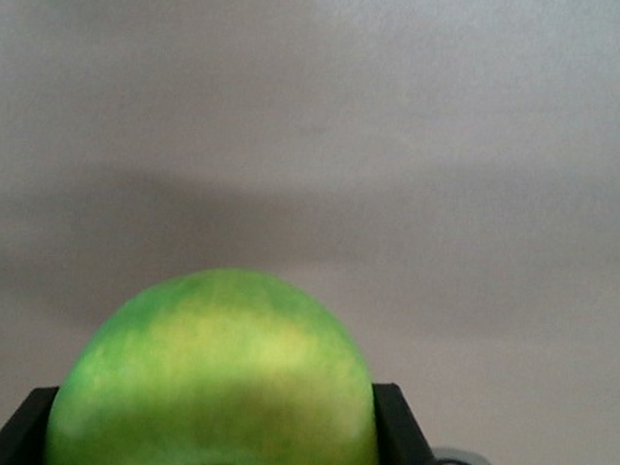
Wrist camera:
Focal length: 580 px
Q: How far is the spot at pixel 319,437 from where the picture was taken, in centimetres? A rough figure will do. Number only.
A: 12
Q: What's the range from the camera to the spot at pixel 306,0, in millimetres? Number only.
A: 214
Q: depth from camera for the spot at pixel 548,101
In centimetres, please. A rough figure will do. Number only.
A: 23
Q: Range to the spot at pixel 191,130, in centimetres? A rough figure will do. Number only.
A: 23
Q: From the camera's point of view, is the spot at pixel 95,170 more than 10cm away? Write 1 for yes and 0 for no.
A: 1
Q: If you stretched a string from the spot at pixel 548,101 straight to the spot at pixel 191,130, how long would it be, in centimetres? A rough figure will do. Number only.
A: 14
